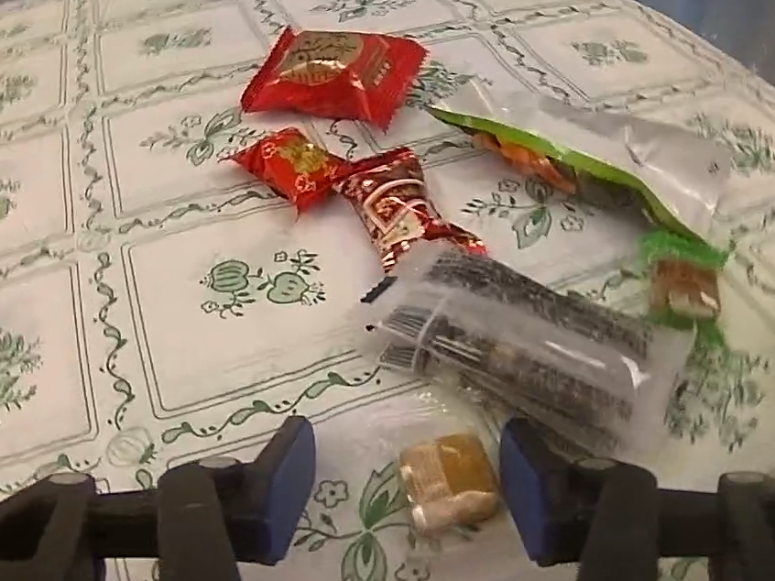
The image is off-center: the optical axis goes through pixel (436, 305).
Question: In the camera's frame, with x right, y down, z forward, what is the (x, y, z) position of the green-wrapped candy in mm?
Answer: (83, 5, 197)

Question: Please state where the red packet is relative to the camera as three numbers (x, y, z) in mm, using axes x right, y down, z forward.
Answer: (-30, -75, 258)

